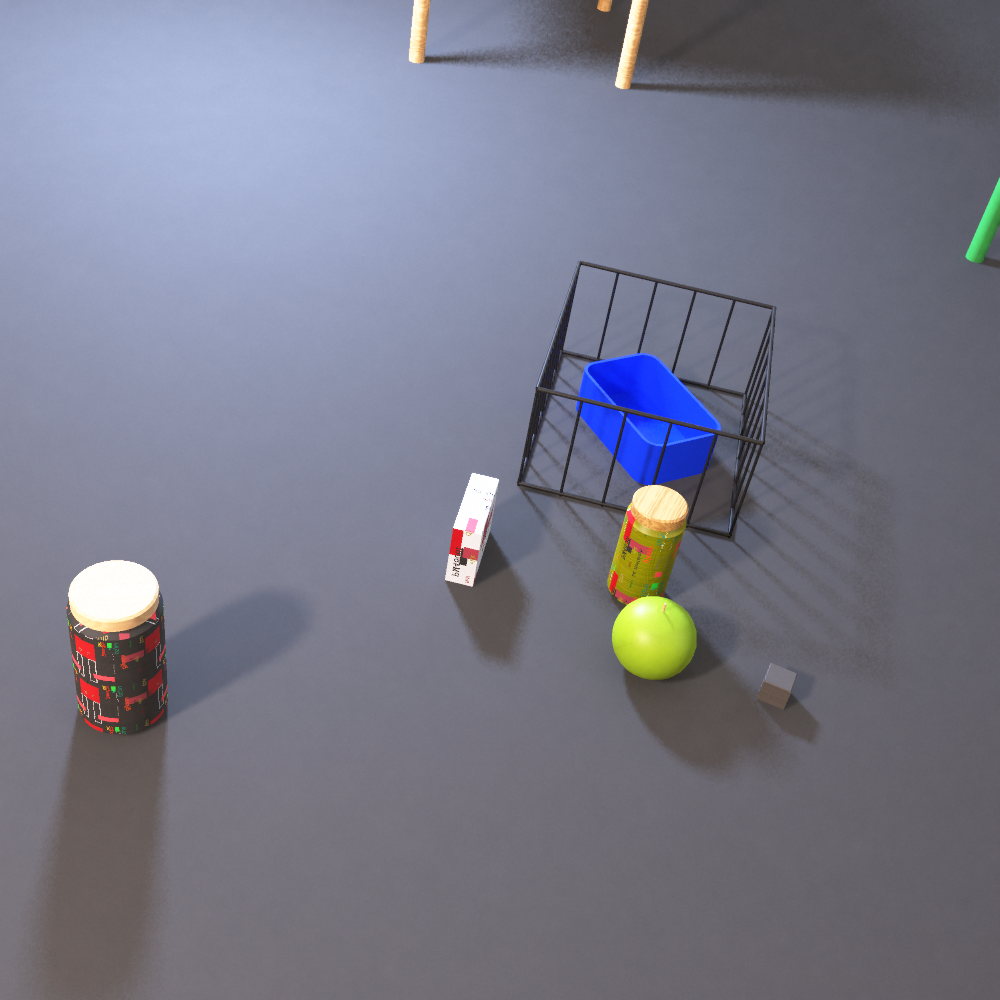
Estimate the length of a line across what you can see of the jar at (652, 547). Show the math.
Physical size ≈ 5.8 cm
Endpoints: (619, 538), (676, 554)
Size in pixels = √((676 - 619)² + (554 - 538)²) = 59 px
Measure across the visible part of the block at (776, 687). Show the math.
Physical size ≈ 3.7 cm
Endpoints: (770, 703), (784, 668)
Size in pixels = √((784 - 770)² + (703 - 668)²) = 38 px
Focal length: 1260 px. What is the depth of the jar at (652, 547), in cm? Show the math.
Distance from the camera = focal length × physical size / size in pixels = 1260 × 5.8 / 59 = 123.9 cm
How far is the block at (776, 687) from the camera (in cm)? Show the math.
Distance from the camera = focal length × physical size / size in pixels = 1260 × 3.7 / 38 = 122.7 cm
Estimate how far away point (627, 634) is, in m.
1.201
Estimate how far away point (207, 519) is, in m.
1.320
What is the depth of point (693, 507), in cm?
139.7
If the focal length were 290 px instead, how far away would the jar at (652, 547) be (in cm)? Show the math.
Distance from the camera = focal length × physical size / size in pixels = 290 × 5.8 / 59 = 28.5 cm
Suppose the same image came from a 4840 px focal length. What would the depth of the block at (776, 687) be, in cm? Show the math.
Distance from the camera = focal length × physical size / size in pixels = 4840 × 3.7 / 38 = 471.3 cm
